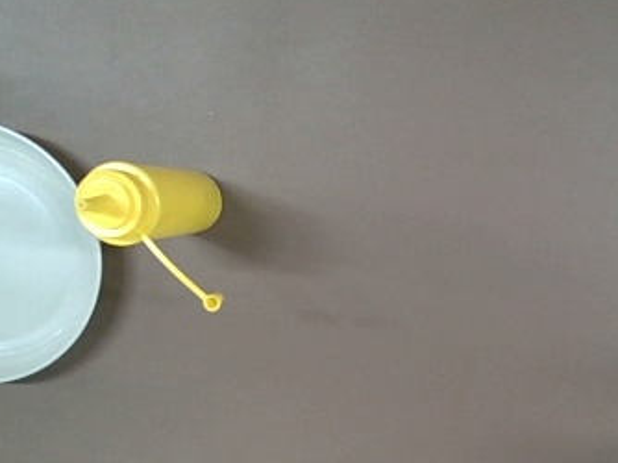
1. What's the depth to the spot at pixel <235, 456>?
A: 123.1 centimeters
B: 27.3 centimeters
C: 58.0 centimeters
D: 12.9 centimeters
C: 58.0 centimeters
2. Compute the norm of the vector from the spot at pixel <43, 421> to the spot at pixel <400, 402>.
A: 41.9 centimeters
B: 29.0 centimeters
B: 29.0 centimeters
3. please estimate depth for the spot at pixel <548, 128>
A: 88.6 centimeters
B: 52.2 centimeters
B: 52.2 centimeters
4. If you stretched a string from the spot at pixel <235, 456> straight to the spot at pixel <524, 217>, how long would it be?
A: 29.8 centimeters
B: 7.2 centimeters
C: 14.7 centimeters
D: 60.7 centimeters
A: 29.8 centimeters
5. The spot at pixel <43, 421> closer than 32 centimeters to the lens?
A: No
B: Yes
A: No
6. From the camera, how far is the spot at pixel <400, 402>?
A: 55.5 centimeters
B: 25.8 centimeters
A: 55.5 centimeters
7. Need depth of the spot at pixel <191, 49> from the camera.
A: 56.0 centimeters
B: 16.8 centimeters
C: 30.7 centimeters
A: 56.0 centimeters
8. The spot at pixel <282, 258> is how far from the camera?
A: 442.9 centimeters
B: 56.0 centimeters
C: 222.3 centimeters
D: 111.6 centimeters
B: 56.0 centimeters
